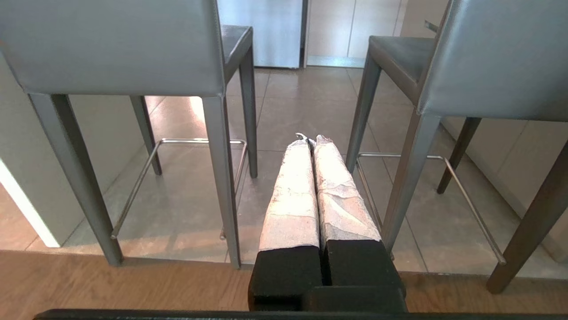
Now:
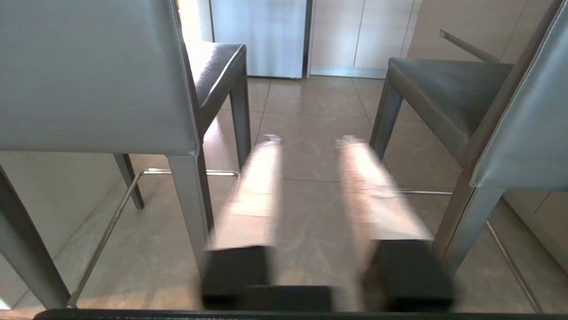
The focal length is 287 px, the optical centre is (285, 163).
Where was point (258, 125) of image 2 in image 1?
[260, 108]
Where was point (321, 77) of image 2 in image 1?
[317, 67]
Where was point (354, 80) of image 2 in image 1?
[348, 69]
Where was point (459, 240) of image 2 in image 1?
[414, 160]
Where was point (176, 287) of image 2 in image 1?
[194, 232]
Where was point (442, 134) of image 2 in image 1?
[402, 84]
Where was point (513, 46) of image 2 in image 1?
hidden
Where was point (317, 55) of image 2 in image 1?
[313, 47]
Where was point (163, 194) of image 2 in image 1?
[177, 164]
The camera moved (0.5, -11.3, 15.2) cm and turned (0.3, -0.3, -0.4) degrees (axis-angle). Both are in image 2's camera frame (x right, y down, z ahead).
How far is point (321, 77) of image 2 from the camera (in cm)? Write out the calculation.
Match in image 1: (317, 67)
Lens distortion: small
Without the rotation = (317, 67) rotated by (-0.3, 0.3, 0.4) degrees = (319, 69)
Parallax in y = 69 - 77 = -8 px, too small to triangulate
Depth ≈ 215.7 cm
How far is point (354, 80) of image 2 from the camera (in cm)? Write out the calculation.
Match in image 1: (348, 69)
Lens distortion: small
Without the rotation = (348, 69) rotated by (-0.3, 0.3, 0.4) degrees = (350, 71)
Parallax in y = 71 - 80 = -9 px, too small to triangulate
Depth ≈ 214.0 cm
